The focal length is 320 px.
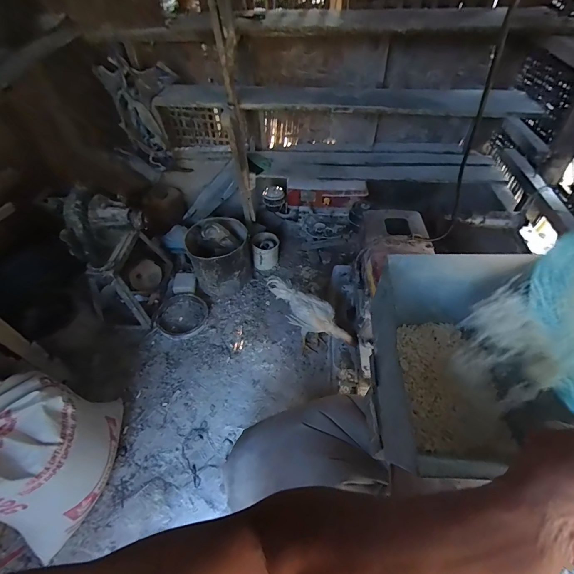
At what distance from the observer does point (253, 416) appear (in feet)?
4.599

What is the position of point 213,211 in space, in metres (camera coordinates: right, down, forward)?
(-0.485, -0.496, 2.075)

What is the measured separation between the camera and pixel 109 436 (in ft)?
4.027

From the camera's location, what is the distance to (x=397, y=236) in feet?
3.658

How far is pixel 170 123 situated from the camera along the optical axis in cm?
176.0

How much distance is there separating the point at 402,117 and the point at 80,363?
2.099m

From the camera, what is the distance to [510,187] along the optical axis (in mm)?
1550

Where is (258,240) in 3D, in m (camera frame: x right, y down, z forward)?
(-0.181, -0.300, 2.041)

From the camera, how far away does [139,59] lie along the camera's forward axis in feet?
4.370

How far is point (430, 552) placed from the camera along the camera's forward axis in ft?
0.713

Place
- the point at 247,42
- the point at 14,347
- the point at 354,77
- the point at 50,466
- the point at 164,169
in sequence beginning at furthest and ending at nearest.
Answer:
the point at 164,169
the point at 354,77
the point at 247,42
the point at 14,347
the point at 50,466

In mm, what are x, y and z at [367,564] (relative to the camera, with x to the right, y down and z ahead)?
(58, 201, 229)

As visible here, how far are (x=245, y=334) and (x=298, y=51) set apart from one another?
1373 millimetres

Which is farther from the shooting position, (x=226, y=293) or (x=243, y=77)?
(x=226, y=293)

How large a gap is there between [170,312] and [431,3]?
1.861 metres

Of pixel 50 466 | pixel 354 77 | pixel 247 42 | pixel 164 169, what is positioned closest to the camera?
pixel 50 466

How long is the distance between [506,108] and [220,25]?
4.285 ft

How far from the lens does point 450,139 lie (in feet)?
5.794

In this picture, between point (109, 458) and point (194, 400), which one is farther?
point (194, 400)

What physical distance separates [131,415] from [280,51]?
5.773ft

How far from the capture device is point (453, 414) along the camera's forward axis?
1.367 ft

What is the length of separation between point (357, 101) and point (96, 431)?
72.72 inches

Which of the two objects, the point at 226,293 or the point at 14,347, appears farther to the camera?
the point at 226,293
